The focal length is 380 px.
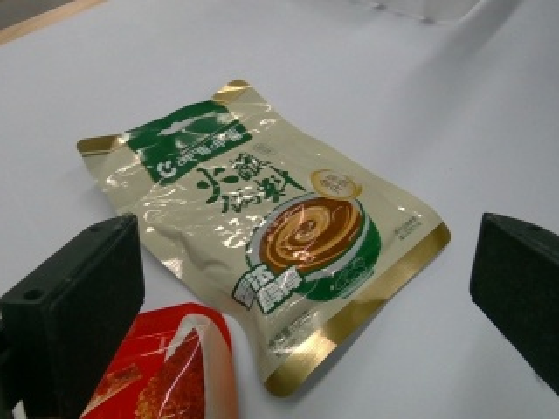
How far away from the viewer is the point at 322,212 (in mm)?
195

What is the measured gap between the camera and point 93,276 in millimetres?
71

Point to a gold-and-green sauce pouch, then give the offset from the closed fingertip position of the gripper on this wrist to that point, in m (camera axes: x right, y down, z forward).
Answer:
(262, 217), offset (-0.014, -0.003, 0.081)

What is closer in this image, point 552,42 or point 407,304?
point 407,304

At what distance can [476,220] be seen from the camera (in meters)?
0.208

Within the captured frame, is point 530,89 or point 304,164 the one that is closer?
point 304,164

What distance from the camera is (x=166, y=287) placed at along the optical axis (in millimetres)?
186

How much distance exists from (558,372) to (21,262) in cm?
22.7

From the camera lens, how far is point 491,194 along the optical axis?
0.219 m

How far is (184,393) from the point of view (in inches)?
5.51

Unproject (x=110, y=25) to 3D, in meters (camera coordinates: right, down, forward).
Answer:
(-0.167, -0.182, 0.367)

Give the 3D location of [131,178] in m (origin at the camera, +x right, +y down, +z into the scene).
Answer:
(-0.085, -0.018, 0.216)

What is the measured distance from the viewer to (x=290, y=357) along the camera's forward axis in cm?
15.3

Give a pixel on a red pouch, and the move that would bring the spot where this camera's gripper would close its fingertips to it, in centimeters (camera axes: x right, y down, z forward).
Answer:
(166,374), offset (-4.9, 5.6, 3.0)

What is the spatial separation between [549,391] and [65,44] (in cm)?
42.9

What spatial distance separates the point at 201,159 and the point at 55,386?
0.603 feet

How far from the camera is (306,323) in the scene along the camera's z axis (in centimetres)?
16.1

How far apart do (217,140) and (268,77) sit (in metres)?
0.086

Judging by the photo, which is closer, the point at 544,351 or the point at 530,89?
the point at 544,351
